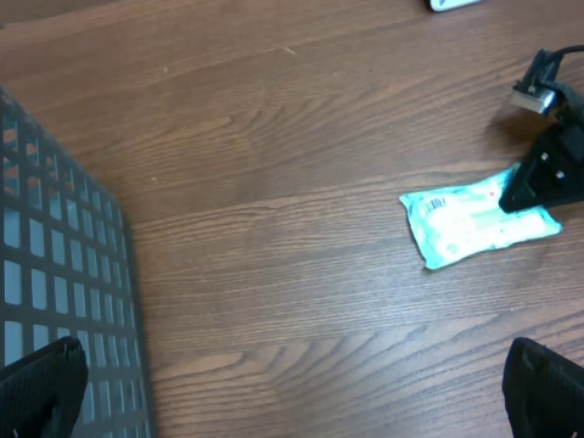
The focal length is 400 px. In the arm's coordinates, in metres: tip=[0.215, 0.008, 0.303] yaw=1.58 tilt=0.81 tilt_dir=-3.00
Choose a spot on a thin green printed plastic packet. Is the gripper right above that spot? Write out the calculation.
Thin green printed plastic packet: pixel (461, 225)
Spot straight below the gripper: (330, 362)
Gap right in the picture ≈ 0.137 m
Gap up in the picture ≈ 0.133 m
Picture right, in the arm's axes = (cos(yaw), sin(yaw)) = (cos(1.58), sin(1.58)) = (-0.009, 1.000)
Picture up, in the arm's axes = (-sin(yaw), cos(yaw)) = (-1.000, -0.009)
Move = gap right × picture right + gap up × picture up = 0.137 × (-0.009, 1.000) + 0.133 × (-1.000, -0.009) = (-0.134, 0.136) m
Goal = tip + move = (0.215, 0.008) + (-0.134, 0.136) = (0.081, 0.144) m
Distance to move = √((-0.134)² + 0.136²) = 0.191 m
Lined up (within 0.02 m)? 0.191 ≥ 0.02, so no
